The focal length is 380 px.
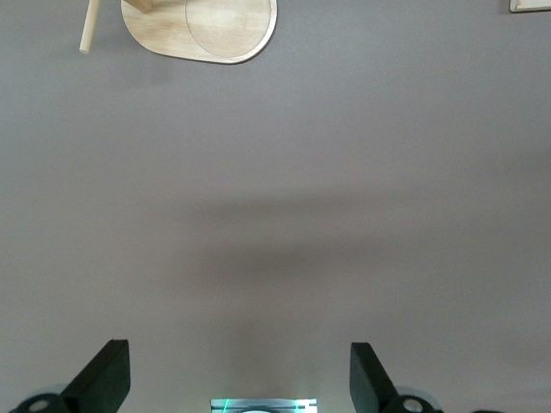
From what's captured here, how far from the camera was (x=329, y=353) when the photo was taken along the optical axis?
65.8 centimetres

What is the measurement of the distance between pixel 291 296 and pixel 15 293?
0.493 meters

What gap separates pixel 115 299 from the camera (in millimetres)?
647

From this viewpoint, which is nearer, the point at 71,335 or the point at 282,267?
the point at 282,267

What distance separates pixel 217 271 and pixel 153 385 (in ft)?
0.884

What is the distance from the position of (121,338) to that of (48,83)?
1.458 ft

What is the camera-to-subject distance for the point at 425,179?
0.576 m

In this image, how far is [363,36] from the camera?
0.528 m

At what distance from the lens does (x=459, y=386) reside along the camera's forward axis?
2.180 ft

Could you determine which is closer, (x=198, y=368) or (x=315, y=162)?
(x=315, y=162)

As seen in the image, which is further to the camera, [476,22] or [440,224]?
[440,224]

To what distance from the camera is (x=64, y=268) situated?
2.085ft

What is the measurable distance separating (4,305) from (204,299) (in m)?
0.369

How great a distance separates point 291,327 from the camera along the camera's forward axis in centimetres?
64.8

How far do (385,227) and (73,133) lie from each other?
51.4 cm

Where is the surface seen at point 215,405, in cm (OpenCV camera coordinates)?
(-11.3, 37.5, 69.7)

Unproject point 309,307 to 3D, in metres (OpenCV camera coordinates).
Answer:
(0.057, 0.171, 0.637)

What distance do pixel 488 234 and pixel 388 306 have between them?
7.62 inches

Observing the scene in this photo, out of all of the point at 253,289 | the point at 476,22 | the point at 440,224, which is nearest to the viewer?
the point at 476,22

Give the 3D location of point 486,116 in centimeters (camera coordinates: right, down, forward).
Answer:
(30.6, -13.1, 55.0)

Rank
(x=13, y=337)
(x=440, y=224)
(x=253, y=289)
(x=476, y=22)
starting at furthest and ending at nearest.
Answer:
(x=13, y=337)
(x=253, y=289)
(x=440, y=224)
(x=476, y=22)

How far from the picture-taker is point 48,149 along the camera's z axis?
585 mm

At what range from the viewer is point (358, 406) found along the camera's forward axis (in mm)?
136
